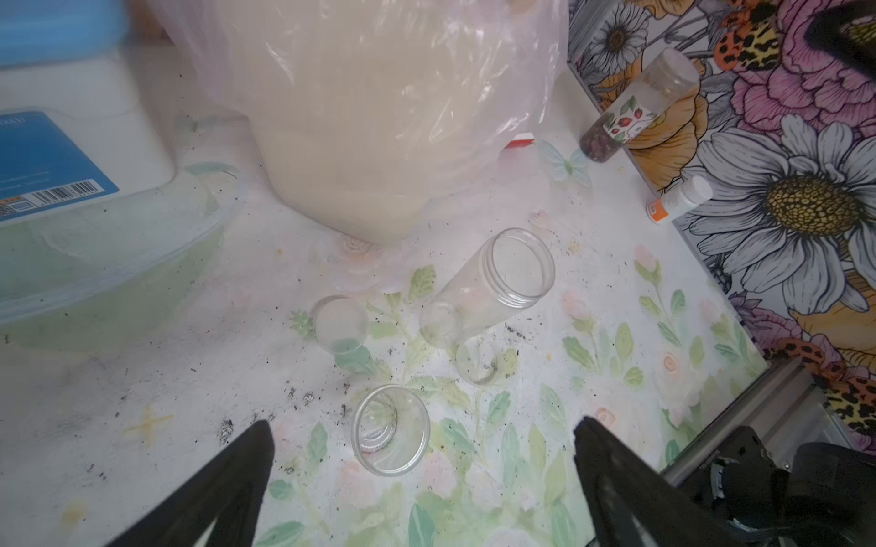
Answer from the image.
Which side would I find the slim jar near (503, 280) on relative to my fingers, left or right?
right

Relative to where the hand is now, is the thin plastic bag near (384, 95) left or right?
left

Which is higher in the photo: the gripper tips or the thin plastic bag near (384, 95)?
the thin plastic bag near (384, 95)

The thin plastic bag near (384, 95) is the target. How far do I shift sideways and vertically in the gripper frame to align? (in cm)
left 2.2 cm, up 8.9 cm

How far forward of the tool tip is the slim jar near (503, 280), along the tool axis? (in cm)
about 11.8 cm

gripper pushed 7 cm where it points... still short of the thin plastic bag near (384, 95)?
yes

